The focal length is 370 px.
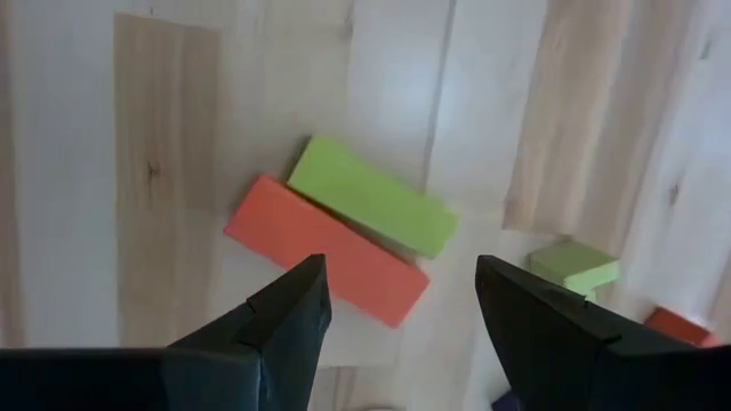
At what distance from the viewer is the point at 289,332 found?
0.071 m

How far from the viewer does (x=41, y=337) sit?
0.158 m

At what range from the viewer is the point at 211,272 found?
0.166 meters

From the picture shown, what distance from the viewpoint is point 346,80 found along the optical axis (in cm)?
15.8

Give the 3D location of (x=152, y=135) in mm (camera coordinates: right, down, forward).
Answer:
(-88, -29, 148)

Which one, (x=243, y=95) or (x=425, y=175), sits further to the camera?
(x=425, y=175)

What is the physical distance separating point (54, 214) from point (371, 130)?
0.441ft

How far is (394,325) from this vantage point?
17.2 cm

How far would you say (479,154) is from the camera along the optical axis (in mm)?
177

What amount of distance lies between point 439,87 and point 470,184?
48mm

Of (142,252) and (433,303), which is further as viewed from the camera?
(433,303)

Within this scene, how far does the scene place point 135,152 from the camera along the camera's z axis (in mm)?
149

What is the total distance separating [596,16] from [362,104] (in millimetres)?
119

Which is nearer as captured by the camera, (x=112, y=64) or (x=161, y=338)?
(x=112, y=64)

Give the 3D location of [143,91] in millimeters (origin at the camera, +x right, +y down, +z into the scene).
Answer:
(-90, -45, 144)

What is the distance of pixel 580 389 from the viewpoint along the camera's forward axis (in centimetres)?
6.2

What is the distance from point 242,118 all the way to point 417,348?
0.143 m

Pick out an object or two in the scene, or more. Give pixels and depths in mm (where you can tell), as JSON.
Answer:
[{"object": "green bar", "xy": [371, 198], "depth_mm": 158}, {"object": "red bar", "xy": [326, 250]}]
